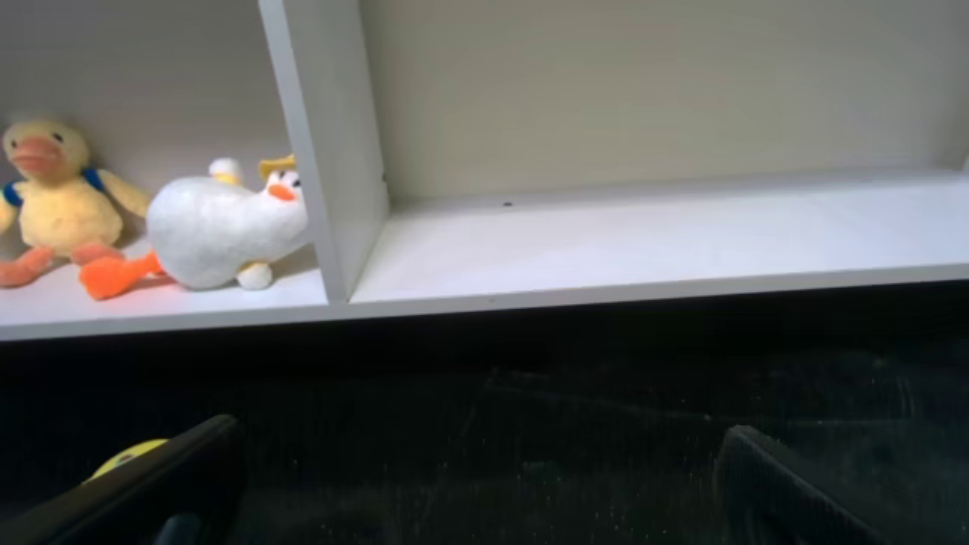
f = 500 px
<question>Taking horizontal pixel position as a number rising toward the right, does the yellow plush duck at (58,199) score lower than the white plush duck at (223,229)?</question>
<answer>Yes</answer>
<question>To avoid crossing, the arm entering from the image's left edge should take which object, the white plush duck at (223,229) or the yellow plush duck at (58,199)?</question>
<answer>The yellow plush duck</answer>
